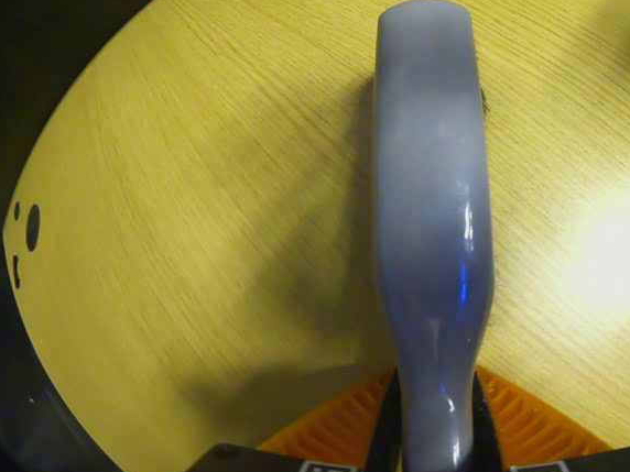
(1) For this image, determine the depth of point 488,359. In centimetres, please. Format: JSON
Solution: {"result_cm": 12.8}
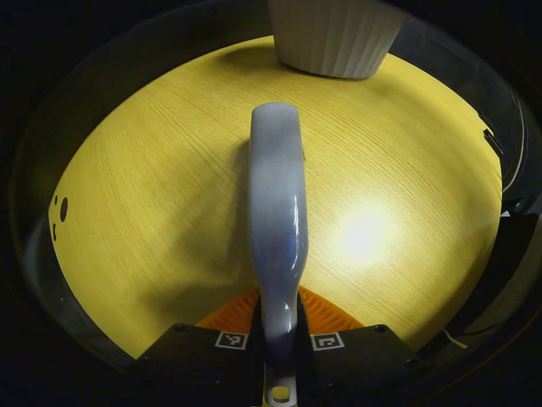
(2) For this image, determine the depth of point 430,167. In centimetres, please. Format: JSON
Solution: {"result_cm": 16.6}
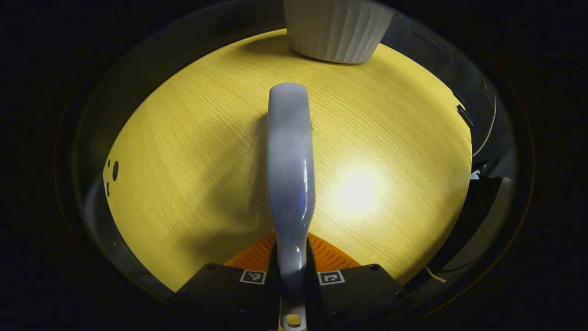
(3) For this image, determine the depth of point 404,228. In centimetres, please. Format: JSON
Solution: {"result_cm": 14.7}
